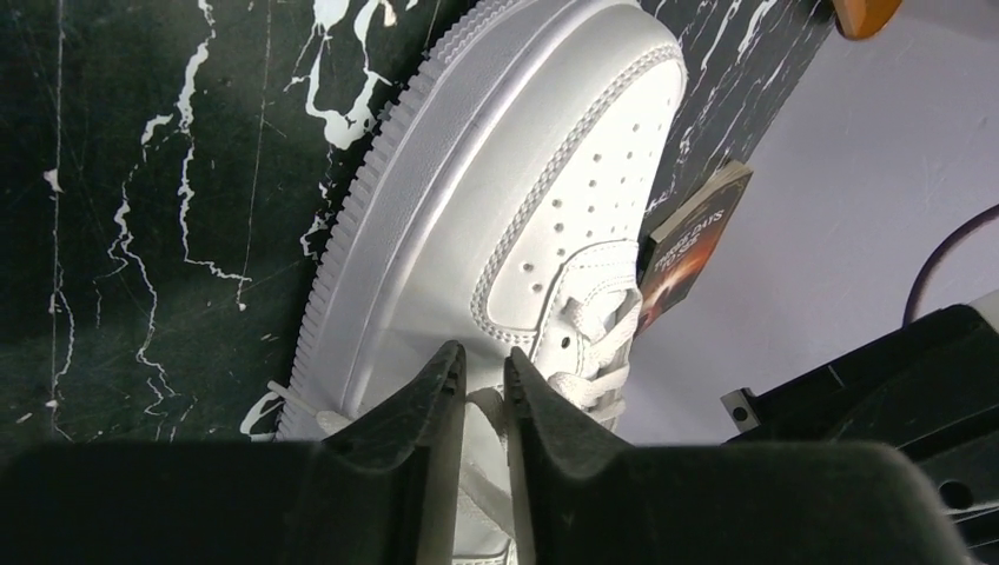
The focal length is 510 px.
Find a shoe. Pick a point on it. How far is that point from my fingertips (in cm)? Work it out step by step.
Where the fingertips would meet: pixel (482, 348), depth ≈ 14.9 cm
Shoe: pixel (480, 256), depth ≈ 13.6 cm
Forward = object depth − fingertip depth = 13.6 − 14.9 = -1.3 cm
Right of the fingertips ≈ 0.0 cm
Down from the fingertips ≈ -2.6 cm
Straight-line distance = √(forward² + right² + down²) = √((-1.3)² + 0.0² + (-2.6)²) = 2.9 cm
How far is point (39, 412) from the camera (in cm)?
11.9
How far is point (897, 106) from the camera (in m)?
0.49
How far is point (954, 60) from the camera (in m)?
0.46
